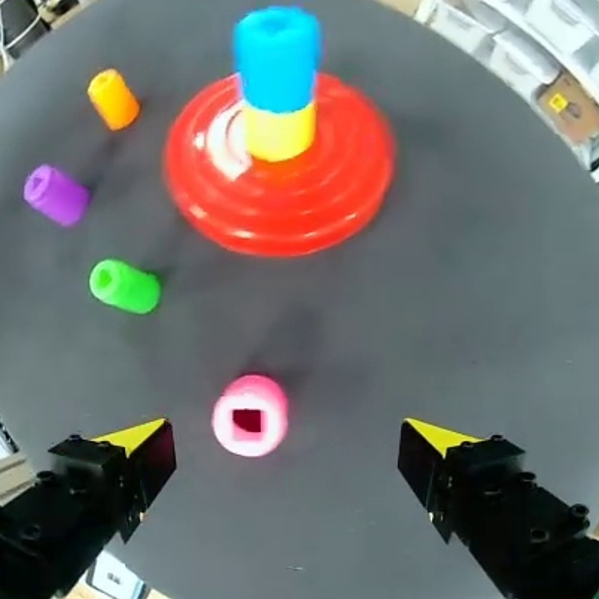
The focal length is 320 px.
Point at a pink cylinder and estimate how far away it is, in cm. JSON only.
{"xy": [251, 406], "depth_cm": 14.3}
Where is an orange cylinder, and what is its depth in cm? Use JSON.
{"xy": [115, 102], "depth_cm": 18.6}
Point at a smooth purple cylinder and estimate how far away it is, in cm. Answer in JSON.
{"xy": [52, 191], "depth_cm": 16.5}
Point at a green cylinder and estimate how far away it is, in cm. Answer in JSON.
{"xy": [122, 286], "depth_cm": 15.7}
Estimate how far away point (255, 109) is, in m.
0.150
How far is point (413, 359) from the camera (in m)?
0.203
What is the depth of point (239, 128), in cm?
19.5
